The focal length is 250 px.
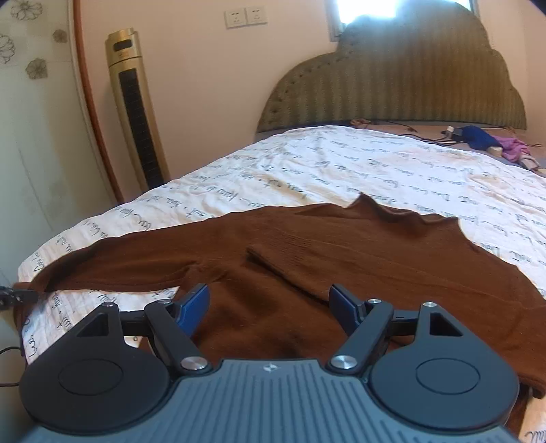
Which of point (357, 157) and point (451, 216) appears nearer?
point (451, 216)

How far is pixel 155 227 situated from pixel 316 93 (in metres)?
0.89

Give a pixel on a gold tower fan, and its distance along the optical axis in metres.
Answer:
(137, 102), 0.721 metres

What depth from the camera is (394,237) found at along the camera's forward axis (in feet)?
1.00

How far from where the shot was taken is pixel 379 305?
86 mm

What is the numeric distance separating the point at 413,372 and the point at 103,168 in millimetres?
1270

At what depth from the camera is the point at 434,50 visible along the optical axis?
85.0cm

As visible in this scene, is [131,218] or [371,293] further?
[131,218]

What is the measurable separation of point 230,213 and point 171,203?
5.19 inches

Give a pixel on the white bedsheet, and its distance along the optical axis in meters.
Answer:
(306, 171), 0.486 meters

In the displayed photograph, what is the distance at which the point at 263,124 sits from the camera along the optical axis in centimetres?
101.6

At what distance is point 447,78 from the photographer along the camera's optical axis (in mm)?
932

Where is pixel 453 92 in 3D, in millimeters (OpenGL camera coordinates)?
(1008, 746, -973)

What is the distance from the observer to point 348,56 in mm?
878

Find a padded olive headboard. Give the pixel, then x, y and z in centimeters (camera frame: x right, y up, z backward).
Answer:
(392, 85), at (57.8, 67.0, -95.2)

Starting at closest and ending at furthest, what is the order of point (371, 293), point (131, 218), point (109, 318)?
point (109, 318) < point (371, 293) < point (131, 218)

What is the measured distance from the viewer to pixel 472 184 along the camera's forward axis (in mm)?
394

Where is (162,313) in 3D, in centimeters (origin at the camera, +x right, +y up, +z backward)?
(-3.7, -2.9, -8.0)

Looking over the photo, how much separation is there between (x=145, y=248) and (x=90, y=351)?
0.994ft

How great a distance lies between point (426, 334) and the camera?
0.06 m
